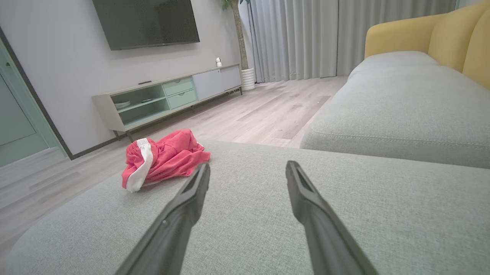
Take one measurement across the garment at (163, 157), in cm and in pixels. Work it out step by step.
Physical span ≈ 17.3 cm
Edges: (125, 168), (202, 146)
Span in the image = √((202 - 125)² + (168 - 146)²) = 80 px
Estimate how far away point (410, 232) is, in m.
0.187
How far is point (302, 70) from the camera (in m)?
3.566
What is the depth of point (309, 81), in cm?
325.9
